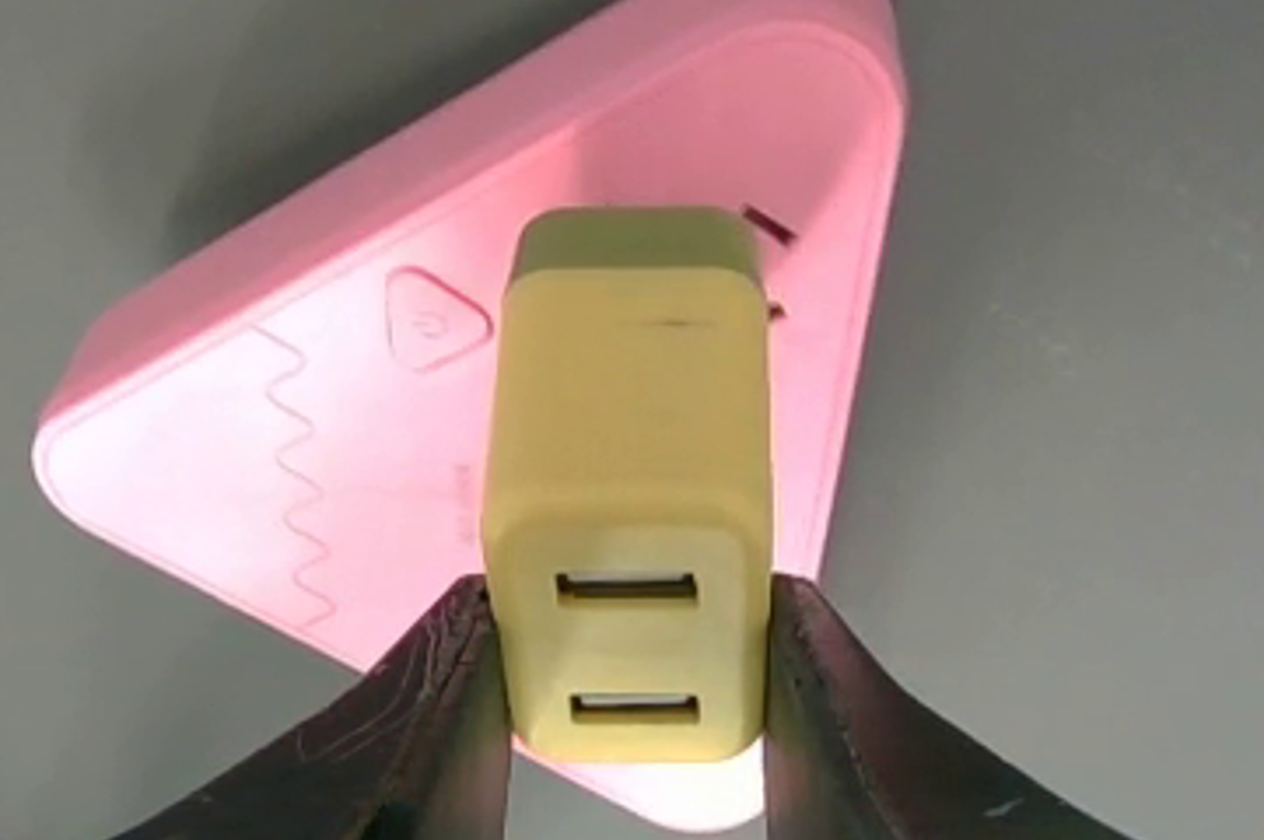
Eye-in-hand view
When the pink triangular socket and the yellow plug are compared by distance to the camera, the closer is the yellow plug.
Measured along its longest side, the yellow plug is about 6 centimetres.
